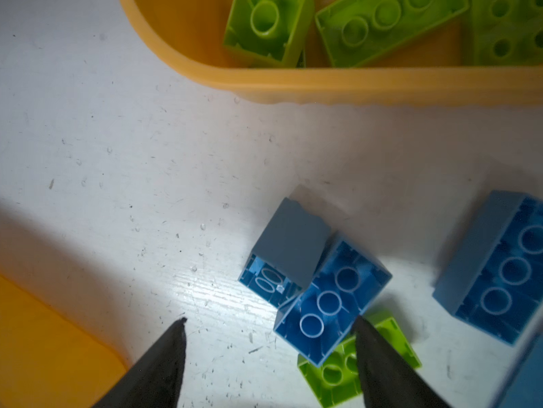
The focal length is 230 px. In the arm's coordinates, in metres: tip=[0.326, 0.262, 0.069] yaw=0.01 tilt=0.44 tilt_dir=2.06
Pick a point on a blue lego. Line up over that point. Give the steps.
Blue lego: pixel (314, 320)
Spot straight below the gripper: (283, 287)
Gap right in the image ≈ 0.018 m
Gap up in the image ≈ -0.017 m
Image right, in the arm's axes = (cos(yaw), sin(yaw)) = (cos(0.01), sin(0.01)) = (1.000, 0.010)
Image up, in the arm's axes = (-sin(yaw), cos(yaw)) = (-0.010, 1.000)
Move = gap right × image right + gap up × image up = 0.018 × (1.000, 0.010) + (-0.017) × (-0.010, 1.000) = (0.018, -0.017) m
Target = tip + move = (0.326, 0.262) + (0.018, -0.017) = (0.344, 0.245) m
Distance to move = √(0.018² + (-0.017)²) = 0.025 m
Lined up before the move (within 0.02 m)? 0.025 ≥ 0.02, so no
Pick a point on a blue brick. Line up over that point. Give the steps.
Blue brick: pixel (287, 250)
Spot straight below the gripper: (283, 287)
Gap right in the image ≈ 0.004 m
Gap up in the image ≈ 0.025 m
Image right, in the arm's axes = (cos(yaw), sin(yaw)) = (cos(0.01), sin(0.01)) = (1.000, 0.010)
Image up, in the arm's axes = (-sin(yaw), cos(yaw)) = (-0.010, 1.000)
Move = gap right × image right + gap up × image up = 0.004 × (1.000, 0.010) + 0.025 × (-0.010, 1.000) = (0.004, 0.025) m
Target = tip + move = (0.326, 0.262) + (0.004, 0.025) = (0.330, 0.287) m
Distance to move = √(0.004² + 0.025²) = 0.025 m
Lined up before the move (within 0.02 m)? 0.025 ≥ 0.02, so no
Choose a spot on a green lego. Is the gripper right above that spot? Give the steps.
Green lego: pixel (335, 384)
Spot straight below the gripper: (283, 287)
Gap right in the image ≈ 0.030 m
Gap up in the image ≈ -0.058 m
Image right, in the arm's axes = (cos(yaw), sin(yaw)) = (cos(0.01), sin(0.01)) = (1.000, 0.010)
Image up, in the arm's axes = (-sin(yaw), cos(yaw)) = (-0.010, 1.000)
Move = gap right × image right + gap up × image up = 0.030 × (1.000, 0.010) + (-0.058) × (-0.010, 1.000) = (0.031, -0.058) m
Target = tip + move = (0.326, 0.262) + (0.031, -0.058) = (0.357, 0.204) m
Distance to move = √(0.031² + (-0.058)²) = 0.066 m
Lined up (within 0.02 m)? 0.066 ≥ 0.02, so no
